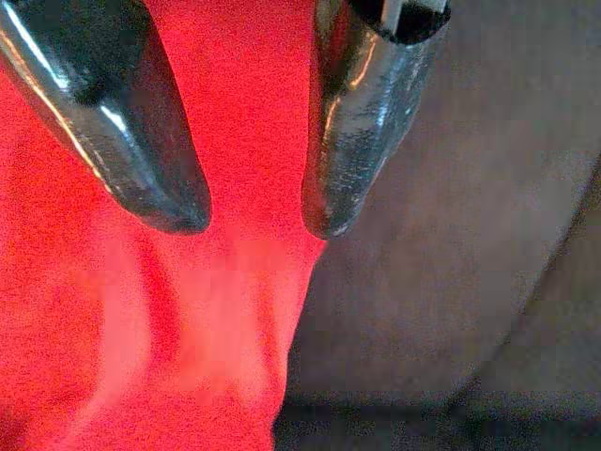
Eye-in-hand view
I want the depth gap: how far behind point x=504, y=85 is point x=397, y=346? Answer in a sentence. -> Measured from the camera, point x=397, y=346 sits behind point x=504, y=85 by 11.4 centimetres.
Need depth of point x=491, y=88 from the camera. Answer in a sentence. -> Point x=491, y=88 is at a depth of 26.5 centimetres.
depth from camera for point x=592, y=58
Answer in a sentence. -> Relative to the camera, point x=592, y=58 sits at a depth of 27.0 centimetres.
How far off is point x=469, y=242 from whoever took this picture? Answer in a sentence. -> The camera sees point x=469, y=242 at a depth of 31.4 centimetres.
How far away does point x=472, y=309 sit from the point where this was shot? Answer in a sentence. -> Point x=472, y=309 lies at roughly 35.9 centimetres from the camera.
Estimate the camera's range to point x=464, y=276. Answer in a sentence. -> The range from the camera to point x=464, y=276 is 33.4 centimetres.
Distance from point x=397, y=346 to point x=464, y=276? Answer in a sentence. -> The estimated distance from point x=397, y=346 to point x=464, y=276 is 10.0 centimetres.
